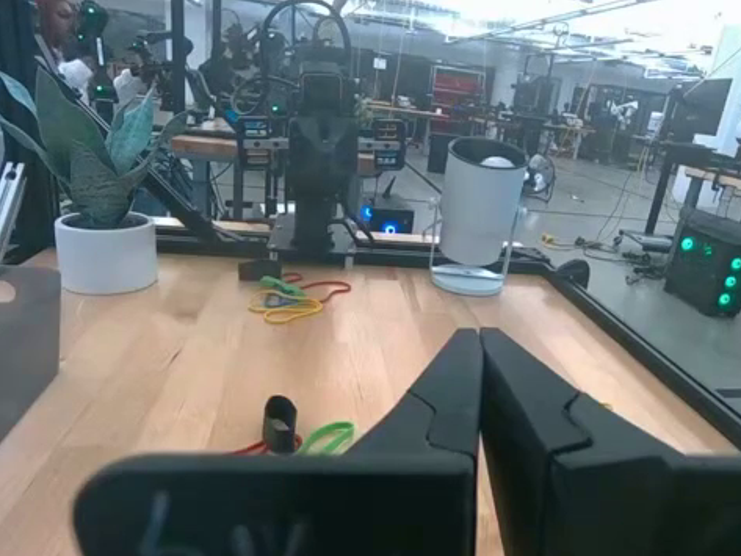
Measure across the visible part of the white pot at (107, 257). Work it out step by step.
Physical span ≈ 7.0 cm
Opposite edges: (106, 231), (107, 294)
Apparent span = √((107 - 106)² + (294 - 231)²) = 63 px
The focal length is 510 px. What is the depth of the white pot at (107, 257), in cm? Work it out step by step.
Depth = focal length × physical span / apparent span = 510 × 7.0 / 63 = 56.7 cm
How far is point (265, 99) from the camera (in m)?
0.596
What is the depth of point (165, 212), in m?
0.750
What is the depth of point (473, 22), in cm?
407.8
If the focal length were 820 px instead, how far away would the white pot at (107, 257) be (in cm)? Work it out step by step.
Depth = focal length × physical span / apparent span = 820 × 7.0 / 63 = 91.1 cm
